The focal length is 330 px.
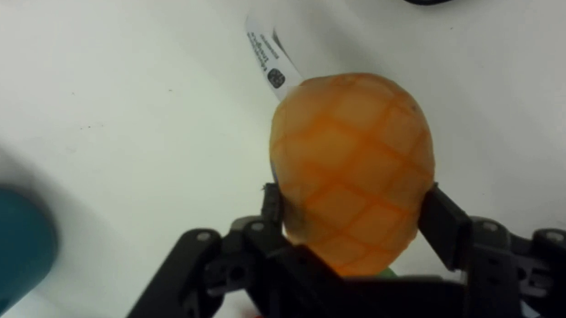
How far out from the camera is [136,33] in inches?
10.31

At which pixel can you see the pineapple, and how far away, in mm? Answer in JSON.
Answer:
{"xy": [353, 141], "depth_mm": 134}

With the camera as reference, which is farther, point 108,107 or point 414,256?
point 414,256

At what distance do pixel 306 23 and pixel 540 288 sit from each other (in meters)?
0.219

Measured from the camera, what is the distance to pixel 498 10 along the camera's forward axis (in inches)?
9.91

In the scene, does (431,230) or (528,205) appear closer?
(431,230)

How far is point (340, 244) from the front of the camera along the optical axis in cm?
14.5

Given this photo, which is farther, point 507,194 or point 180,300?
point 507,194

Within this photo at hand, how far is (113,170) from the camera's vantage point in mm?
293

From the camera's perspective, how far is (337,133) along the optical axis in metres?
0.135

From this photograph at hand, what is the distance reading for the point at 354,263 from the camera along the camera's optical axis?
0.149m

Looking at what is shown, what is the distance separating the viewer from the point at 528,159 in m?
0.279

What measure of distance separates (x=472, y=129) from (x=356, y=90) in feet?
0.595

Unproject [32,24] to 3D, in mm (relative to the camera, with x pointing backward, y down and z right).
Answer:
(-262, -105, -195)

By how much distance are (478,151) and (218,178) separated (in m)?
0.221

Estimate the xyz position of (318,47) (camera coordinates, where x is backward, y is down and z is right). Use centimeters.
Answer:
(-26.2, -8.7, 2.8)

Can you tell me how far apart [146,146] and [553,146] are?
0.341 meters

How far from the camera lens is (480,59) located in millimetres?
260
